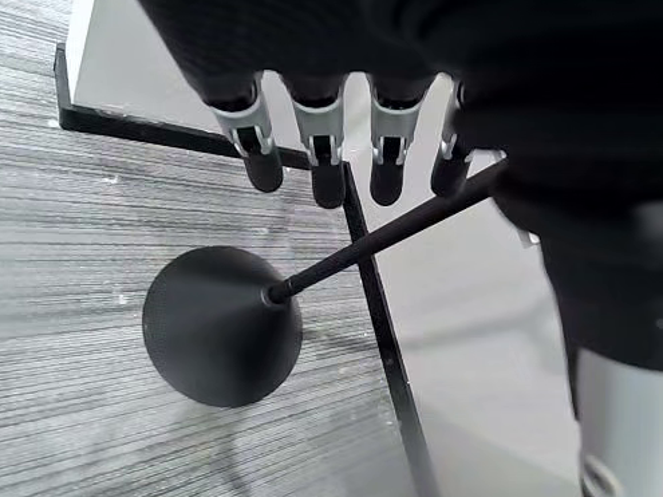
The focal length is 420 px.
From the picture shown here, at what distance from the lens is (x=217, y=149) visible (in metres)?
0.74

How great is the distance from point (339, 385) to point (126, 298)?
0.36 metres

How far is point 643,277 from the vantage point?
60 mm

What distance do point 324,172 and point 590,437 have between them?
13.1 cm

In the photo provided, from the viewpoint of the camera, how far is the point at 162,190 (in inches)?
25.46

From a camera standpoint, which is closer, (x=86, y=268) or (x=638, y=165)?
(x=638, y=165)

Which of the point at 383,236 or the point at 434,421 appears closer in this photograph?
the point at 383,236

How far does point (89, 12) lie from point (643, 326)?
22.50 inches

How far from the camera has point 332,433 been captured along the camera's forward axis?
2.179 ft

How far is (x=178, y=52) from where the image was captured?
8.5cm

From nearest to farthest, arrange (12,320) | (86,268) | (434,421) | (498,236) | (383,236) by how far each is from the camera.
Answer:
(383,236) → (12,320) → (86,268) → (498,236) → (434,421)

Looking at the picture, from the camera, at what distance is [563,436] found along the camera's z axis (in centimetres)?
53.4

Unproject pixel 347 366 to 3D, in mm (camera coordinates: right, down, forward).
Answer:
(29, 208, 736)

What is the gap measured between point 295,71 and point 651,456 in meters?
0.10

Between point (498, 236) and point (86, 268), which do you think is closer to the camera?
point (86, 268)

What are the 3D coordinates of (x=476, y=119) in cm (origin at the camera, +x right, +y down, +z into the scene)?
(2.4, -2.1, 6.8)

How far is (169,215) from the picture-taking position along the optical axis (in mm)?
638

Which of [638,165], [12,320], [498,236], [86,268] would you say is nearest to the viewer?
[638,165]

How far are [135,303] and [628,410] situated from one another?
576 mm

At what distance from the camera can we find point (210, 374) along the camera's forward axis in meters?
0.57

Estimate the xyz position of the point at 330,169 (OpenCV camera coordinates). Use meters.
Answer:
(0.000, -0.033, 0.176)

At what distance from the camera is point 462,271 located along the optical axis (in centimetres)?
66.4

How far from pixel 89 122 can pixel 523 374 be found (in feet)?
2.33
